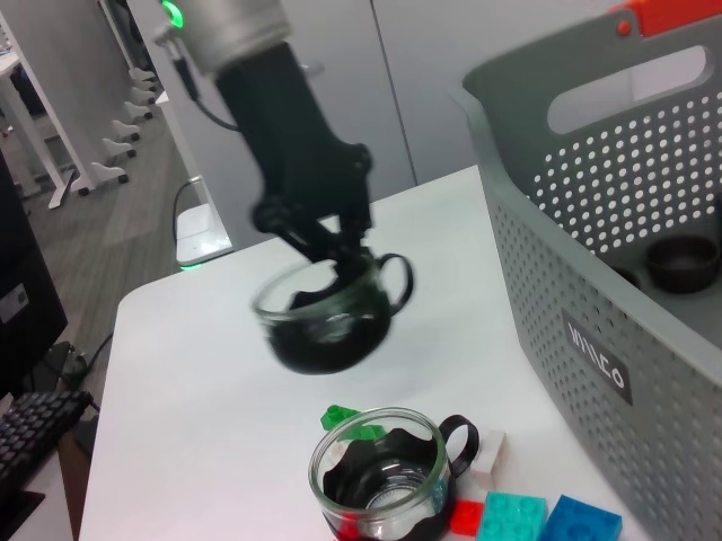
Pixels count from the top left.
larger camera distance the spot at [630, 479] or the spot at [104, 74]: spot at [104, 74]
greater camera distance (the spot at [398, 140], the spot at [79, 209]): spot at [79, 209]
viewer distance to the spot at [521, 365] (centimetres): 46
camera depth of the spot at [95, 282] (centimetres): 241
the spot at [187, 300] depth from viewpoint (centimetres): 67
Distance (the spot at [521, 365], the spot at [398, 140]) (centimetres): 51
